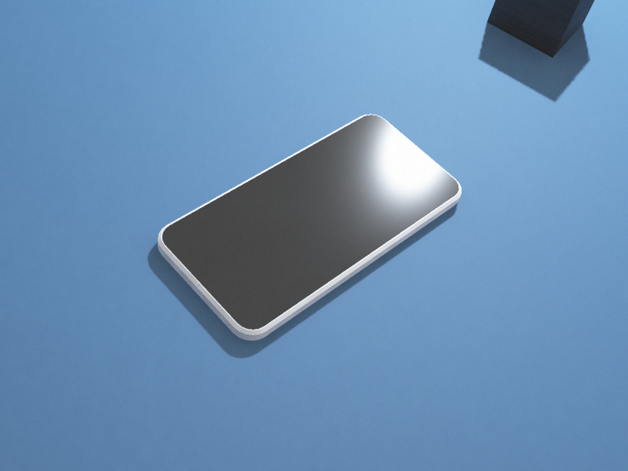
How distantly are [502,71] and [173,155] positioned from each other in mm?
223

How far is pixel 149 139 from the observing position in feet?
1.47

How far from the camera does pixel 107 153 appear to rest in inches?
17.27

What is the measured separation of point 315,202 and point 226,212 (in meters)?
0.05

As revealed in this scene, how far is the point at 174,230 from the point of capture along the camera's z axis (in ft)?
1.33

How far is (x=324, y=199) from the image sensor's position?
16.96 inches

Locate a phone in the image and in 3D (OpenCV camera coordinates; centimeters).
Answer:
(306, 224), at (-0.4, -0.5, 41.9)

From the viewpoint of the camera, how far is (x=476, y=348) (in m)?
0.40

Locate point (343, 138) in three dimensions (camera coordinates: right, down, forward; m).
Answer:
(0.016, -0.054, 0.460)

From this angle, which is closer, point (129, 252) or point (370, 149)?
point (129, 252)

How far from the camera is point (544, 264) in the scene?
17.22 inches

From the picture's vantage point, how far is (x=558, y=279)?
17.05 inches

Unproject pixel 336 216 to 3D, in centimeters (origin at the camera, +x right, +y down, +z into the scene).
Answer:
(1.1, -1.0, 42.5)

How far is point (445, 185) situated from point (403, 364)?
0.11 metres

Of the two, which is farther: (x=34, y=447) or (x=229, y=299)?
(x=229, y=299)

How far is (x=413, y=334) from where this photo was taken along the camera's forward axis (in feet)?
1.31

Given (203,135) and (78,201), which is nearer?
(78,201)

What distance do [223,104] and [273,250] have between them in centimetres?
11.1
